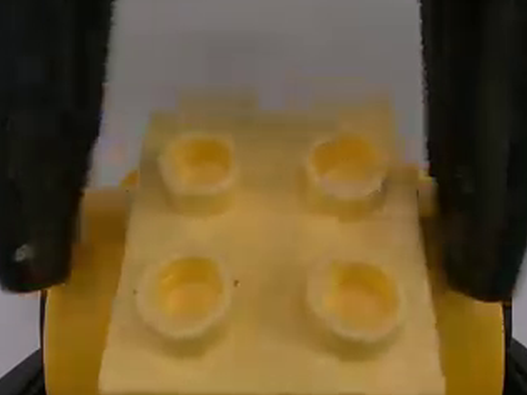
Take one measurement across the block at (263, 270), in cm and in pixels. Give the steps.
True size: about 3.3 cm
Endpoints: (122, 270), (427, 270)
Apparent size = 427 - 122 = 305 px
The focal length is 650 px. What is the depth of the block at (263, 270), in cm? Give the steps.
Distance = focal length * true size / apparent size = 650 * 3.3 / 305 = 7.0 cm
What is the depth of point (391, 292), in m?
0.066
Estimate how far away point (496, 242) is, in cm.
6.5
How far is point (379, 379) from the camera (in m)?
0.062
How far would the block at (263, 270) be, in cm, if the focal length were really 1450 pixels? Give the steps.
Distance = focal length * true size / apparent size = 1450 * 3.3 / 305 = 15.7 cm
